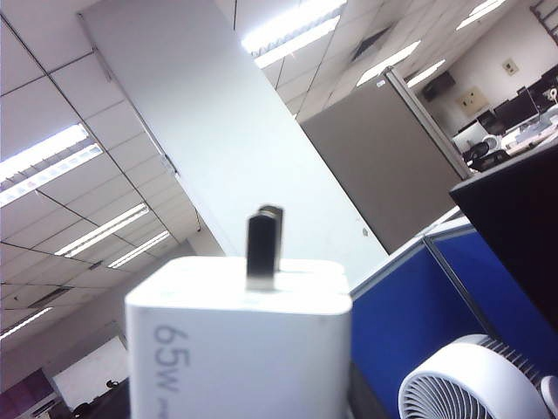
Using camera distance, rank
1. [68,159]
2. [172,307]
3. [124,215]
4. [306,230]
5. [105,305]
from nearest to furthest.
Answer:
[172,307] → [306,230] → [68,159] → [124,215] → [105,305]

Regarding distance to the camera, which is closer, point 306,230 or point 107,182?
point 306,230

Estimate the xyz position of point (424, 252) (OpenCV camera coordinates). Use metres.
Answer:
(0.274, 0.087, 0.777)

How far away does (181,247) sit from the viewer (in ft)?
18.102

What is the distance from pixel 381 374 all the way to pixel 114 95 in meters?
2.512

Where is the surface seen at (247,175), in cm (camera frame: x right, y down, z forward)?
(-17.7, -16.0, 190.5)

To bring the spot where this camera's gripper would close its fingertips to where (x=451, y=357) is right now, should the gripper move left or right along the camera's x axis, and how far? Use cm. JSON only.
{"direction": "right", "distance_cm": 24.9}

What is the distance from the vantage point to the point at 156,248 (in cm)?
550.0

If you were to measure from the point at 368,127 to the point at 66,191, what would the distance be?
2468 mm

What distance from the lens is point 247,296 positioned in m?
0.080

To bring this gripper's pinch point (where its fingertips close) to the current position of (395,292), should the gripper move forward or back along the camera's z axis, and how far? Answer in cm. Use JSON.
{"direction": "forward", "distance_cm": 65.4}

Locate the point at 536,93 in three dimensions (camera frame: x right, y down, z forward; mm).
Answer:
(2646, -1198, 4167)

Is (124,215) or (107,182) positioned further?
(124,215)

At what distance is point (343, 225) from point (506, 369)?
1392mm

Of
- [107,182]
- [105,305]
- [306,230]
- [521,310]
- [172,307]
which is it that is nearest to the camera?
[172,307]

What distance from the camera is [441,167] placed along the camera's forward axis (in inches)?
79.84

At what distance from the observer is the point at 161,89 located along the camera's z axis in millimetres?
1929

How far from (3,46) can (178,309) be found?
231.4cm

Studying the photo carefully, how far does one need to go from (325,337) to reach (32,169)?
3.190m

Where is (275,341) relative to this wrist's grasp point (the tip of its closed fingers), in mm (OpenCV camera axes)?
(7, -11, -19)

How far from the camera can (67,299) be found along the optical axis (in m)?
5.150

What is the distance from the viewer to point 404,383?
61.1 cm

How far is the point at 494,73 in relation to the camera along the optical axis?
17.287 feet

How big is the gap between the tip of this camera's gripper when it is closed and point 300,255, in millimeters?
1782

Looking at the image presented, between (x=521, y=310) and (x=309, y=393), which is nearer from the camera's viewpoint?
(x=309, y=393)

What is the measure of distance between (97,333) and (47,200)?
2.565m

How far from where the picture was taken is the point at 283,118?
2009 mm
